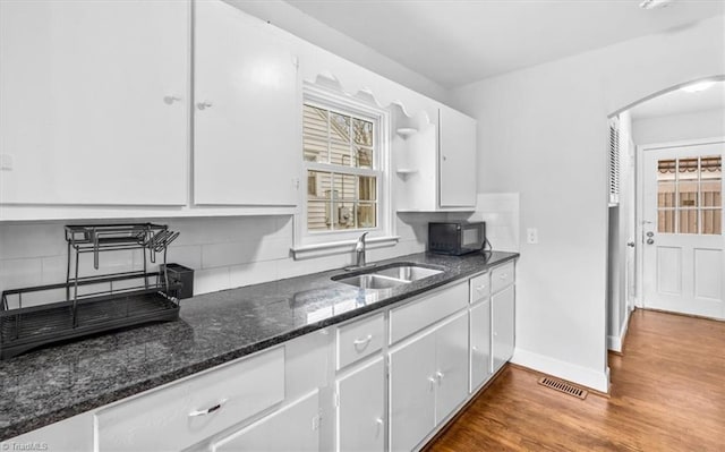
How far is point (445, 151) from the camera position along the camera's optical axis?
267 cm

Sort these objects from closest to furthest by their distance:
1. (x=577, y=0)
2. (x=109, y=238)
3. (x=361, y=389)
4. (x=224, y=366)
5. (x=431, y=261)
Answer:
(x=224, y=366)
(x=109, y=238)
(x=361, y=389)
(x=577, y=0)
(x=431, y=261)

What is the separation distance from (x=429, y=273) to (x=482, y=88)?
1.81 metres

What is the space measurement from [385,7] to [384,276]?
1.60 metres

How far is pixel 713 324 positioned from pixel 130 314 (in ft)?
18.0

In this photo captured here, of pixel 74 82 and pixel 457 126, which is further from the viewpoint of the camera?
pixel 457 126

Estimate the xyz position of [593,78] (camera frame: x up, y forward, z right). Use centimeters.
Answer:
(108, 258, 168)

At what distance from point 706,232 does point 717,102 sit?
145cm

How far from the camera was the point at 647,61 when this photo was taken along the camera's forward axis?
92.9 inches

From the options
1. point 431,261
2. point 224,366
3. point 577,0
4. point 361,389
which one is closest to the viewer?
point 224,366

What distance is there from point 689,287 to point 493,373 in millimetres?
3386

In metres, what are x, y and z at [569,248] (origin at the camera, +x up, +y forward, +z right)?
(-0.17, 2.71, 1.59)

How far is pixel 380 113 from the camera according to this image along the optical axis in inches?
104

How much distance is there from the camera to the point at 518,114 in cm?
293

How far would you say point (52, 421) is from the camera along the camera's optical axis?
727 millimetres

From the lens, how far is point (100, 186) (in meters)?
1.06

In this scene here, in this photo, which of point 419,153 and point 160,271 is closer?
point 160,271

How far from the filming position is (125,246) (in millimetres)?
1372

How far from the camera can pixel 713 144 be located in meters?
4.02

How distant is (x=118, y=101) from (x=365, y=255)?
64.7 inches

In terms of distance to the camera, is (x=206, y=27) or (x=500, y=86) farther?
(x=500, y=86)

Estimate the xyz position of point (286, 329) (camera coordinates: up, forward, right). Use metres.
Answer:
(-0.35, 1.19, -0.26)

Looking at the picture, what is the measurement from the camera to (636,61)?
7.88ft
